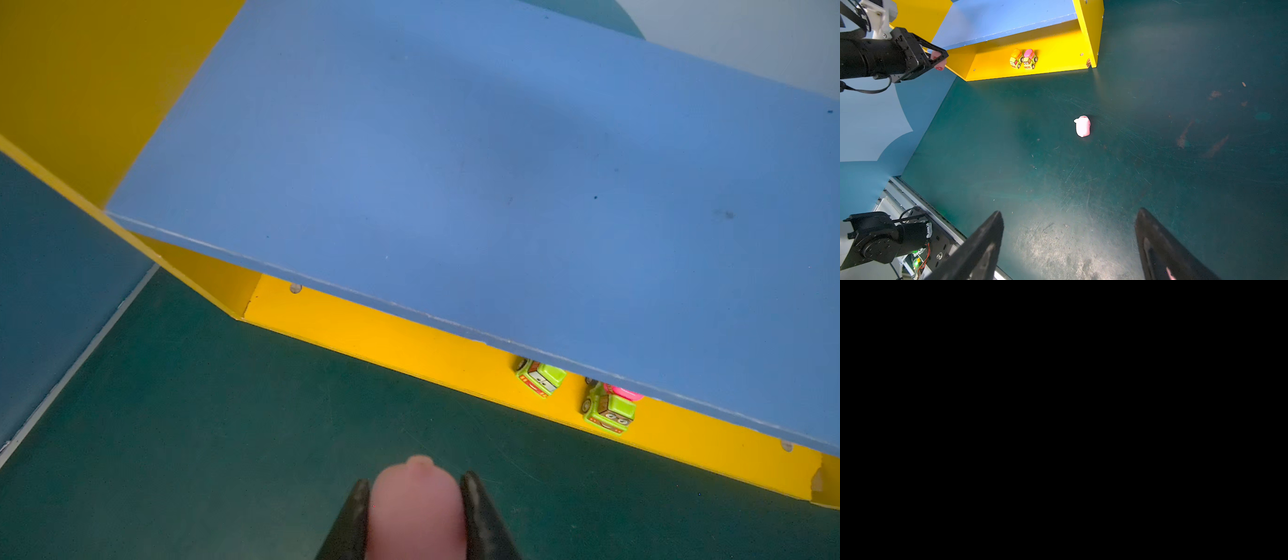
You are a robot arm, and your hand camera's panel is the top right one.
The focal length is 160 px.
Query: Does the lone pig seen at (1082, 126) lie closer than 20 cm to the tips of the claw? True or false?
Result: false
